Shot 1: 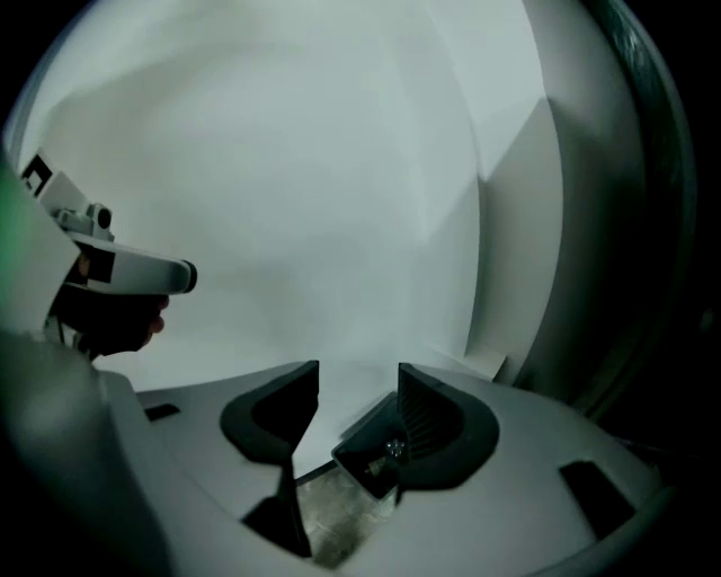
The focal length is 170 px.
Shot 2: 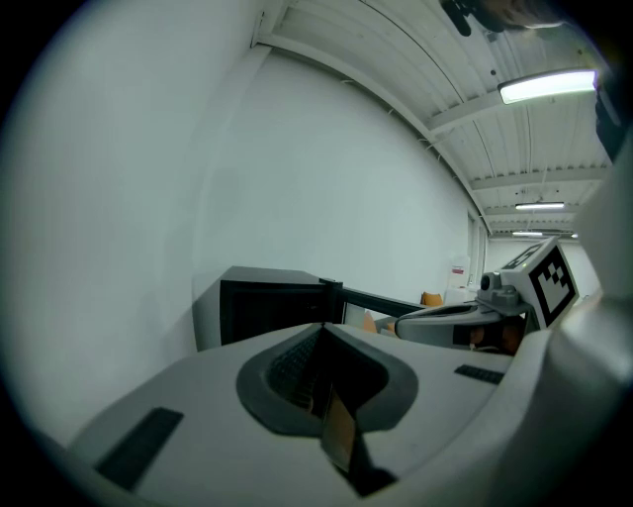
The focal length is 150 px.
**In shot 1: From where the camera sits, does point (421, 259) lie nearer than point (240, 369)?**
no

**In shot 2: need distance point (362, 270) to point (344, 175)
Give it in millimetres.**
The Euclidean distance from point (362, 270) to point (344, 175) measures 676 millimetres.

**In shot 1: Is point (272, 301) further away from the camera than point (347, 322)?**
no

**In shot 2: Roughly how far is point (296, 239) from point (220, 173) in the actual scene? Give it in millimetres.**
Taking depth into account, point (296, 239) and point (220, 173) are 530 millimetres apart.

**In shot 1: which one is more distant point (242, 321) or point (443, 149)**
Of the pair point (242, 321) and point (443, 149), the one farther out is point (443, 149).

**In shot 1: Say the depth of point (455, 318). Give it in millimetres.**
In camera coordinates, point (455, 318) has a depth of 423 millimetres.

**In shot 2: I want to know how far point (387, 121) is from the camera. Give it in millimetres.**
The z-distance from the camera to point (387, 121) is 1175 millimetres.

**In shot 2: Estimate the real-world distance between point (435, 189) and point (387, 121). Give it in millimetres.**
The 3D distance between point (435, 189) and point (387, 121) comes to 1061 millimetres.

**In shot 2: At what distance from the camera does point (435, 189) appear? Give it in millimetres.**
The picture puts point (435, 189) at a depth of 1582 millimetres.

